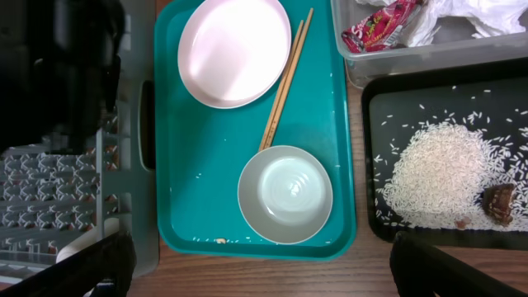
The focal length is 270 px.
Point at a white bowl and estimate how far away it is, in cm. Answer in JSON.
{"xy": [285, 186], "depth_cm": 37.0}
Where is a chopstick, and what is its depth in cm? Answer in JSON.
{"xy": [285, 85], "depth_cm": 38.1}
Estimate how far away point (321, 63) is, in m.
0.369
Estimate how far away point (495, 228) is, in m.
0.290
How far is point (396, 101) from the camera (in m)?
0.332
